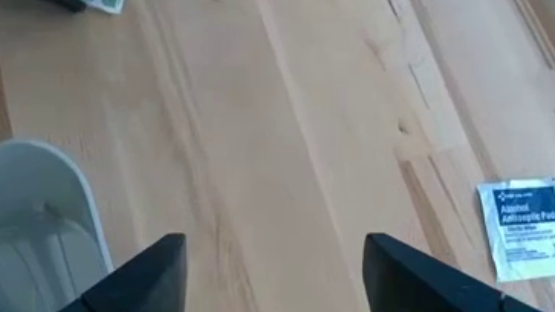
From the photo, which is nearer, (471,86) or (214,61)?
(214,61)

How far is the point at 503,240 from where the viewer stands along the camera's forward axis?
10.13 inches

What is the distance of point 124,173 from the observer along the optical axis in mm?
228

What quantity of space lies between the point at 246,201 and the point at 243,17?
0.10 metres

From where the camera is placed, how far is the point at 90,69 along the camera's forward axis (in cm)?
24.0

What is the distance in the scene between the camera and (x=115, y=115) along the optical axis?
0.23 meters

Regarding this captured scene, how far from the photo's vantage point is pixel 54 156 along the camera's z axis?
0.14m

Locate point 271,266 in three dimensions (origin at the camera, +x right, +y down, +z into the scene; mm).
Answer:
(-3, 51, 229)

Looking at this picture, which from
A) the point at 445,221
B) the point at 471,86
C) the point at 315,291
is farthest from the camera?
the point at 471,86

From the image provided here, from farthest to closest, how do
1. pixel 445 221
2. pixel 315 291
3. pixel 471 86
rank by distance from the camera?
pixel 471 86, pixel 445 221, pixel 315 291

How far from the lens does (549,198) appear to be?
0.885 feet

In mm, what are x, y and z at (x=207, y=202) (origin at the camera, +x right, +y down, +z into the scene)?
(-33, 22, 232)

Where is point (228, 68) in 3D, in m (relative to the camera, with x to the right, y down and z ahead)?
(-0.026, -0.045, 0.256)

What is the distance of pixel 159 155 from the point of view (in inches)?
9.21

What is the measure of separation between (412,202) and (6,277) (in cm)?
19.0

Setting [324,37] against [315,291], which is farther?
[324,37]

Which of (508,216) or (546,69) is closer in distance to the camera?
(508,216)

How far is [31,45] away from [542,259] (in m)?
0.28

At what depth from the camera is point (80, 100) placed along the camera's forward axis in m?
0.23

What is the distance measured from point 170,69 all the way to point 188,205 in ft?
0.23

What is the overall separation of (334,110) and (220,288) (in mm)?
107

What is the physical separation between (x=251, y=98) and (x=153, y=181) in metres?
0.07

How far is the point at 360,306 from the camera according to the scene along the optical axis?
23.3 centimetres
